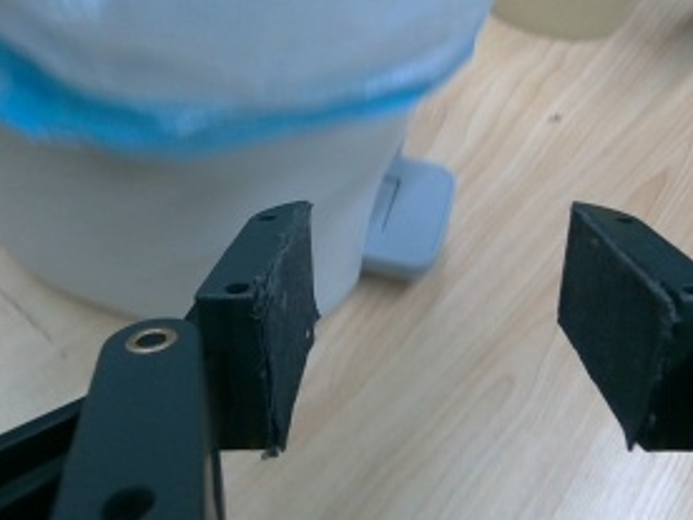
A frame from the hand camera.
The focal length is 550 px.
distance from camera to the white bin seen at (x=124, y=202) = 179 millimeters
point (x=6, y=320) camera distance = 252 millimeters
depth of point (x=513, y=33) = 427 millimeters
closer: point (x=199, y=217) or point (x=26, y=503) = point (x=26, y=503)
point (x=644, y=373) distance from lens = 79 millimeters
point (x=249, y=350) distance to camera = 80 millimeters
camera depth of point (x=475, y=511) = 207 millimeters
